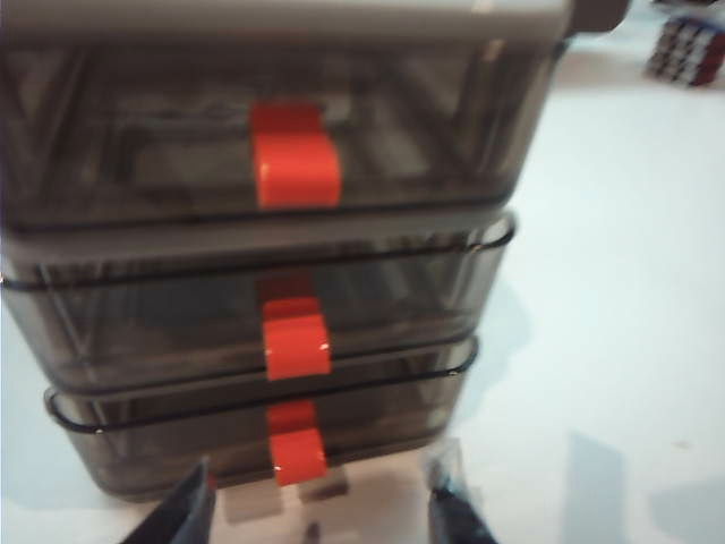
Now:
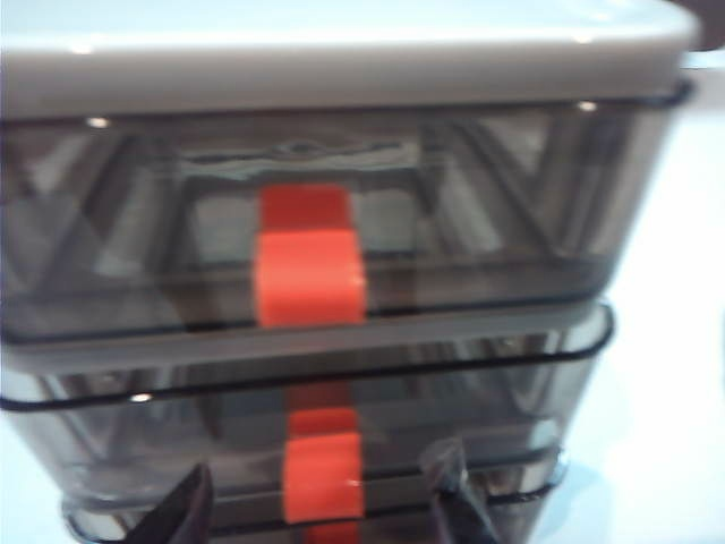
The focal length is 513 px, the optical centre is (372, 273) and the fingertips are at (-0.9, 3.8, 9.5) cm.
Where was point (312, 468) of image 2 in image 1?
[288, 338]
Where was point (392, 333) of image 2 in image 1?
[353, 228]
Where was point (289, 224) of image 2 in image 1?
[276, 129]
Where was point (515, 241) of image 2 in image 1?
[442, 165]
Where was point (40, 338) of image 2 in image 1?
[43, 226]
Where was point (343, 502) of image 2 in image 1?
[316, 363]
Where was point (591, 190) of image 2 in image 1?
[499, 118]
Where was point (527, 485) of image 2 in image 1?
[453, 363]
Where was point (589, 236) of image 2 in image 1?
[499, 154]
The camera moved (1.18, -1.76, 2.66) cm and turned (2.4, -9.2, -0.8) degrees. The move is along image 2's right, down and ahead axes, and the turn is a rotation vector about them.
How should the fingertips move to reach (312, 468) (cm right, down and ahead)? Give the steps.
In image 1: (288, 338)
Lens distortion: small
With the camera's turn undone = (288, 338) rotated by (-2.4, 9.2, 0.8) degrees = (370, 358)
Parallax in y = 358 - 468 = -110 px
Pixels from centre = 358 - 273 = 85 px
Depth = (focal length * move down - pixels from centre * move ahead) / parallax = (513 * (-1.76) - 85 * 2.66) / (-110) = (-902.88 - 226.1) / (-110) = -1128.98 / (-110) = 10.3 cm
Right of the camera = (x - centre x) * depth / focal length = (312 - 372) * 10.3 / 513 = -1.2 cm
Down from the camera = (y - centre y) * depth / focal length = (468 - 273) * 10.3 / 513 = 3.9 cm
Offset = (right, down, depth) - fingertips = (-1.2, 3.9, 10.3) - (-0.9, 3.8, 9.5) = (-0.3, 0.1, 0.8) cm
If I closed now, would that point be between the fingertips? maybe
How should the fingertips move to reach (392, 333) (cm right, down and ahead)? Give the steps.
In image 1: (353, 228)
Lens distortion: small
With the camera's turn undone = (353, 228) rotated by (-2.4, 9.2, 0.8) degrees = (436, 250)
Parallax in y = 250 - 333 = -83 px
Pixels from centre = 250 - 273 = -23 px
Depth = (focal length * move down - pixels from centre * move ahead) / parallax = (513 * (-1.76) - (-23) * 2.66) / (-83) = (-902.88 - (-61.18)) / (-83) = -841.7 / (-83) = 10.1 cm
Right of the camera = (x - centre x) * depth / focal length = (392 - 372) * 10.1 / 513 = 0.4 cm
Down from the camera = (y - centre y) * depth / focal length = (333 - 273) * 10.1 / 513 = 1.2 cm
Offset = (right, down, depth) - fingertips = (0.4, 1.2, 10.1) - (-0.9, 3.8, 9.5) = (1.3, -2.6, 0.6) cm
If I closed now, would that point be between the fingertips? no
